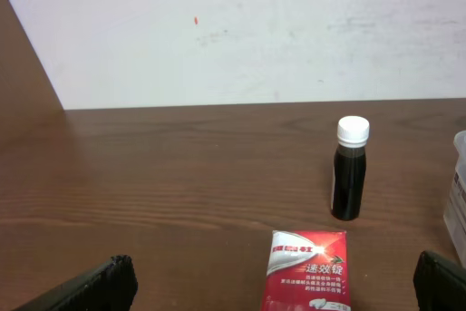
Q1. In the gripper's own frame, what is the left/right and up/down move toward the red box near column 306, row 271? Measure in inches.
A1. You'd move 1 in right and 4 in down.

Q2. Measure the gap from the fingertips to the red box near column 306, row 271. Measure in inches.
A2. Around 5 in to the red box near column 306, row 271.

